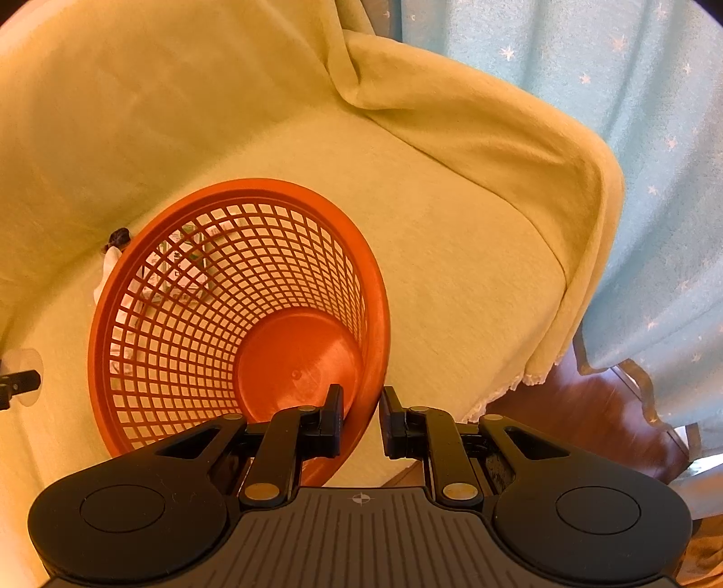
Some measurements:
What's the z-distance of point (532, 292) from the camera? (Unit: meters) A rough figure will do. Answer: Roughly 0.41m from the viewpoint.
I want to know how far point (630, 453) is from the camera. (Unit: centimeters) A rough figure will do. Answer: I'd say 63cm.
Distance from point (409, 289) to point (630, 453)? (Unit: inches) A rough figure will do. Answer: Best guess: 32in.
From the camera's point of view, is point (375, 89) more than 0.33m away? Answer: Yes
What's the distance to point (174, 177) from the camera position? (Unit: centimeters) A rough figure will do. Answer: I'd say 48cm.
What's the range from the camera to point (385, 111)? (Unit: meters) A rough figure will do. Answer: The camera is 0.54m from point (385, 111).
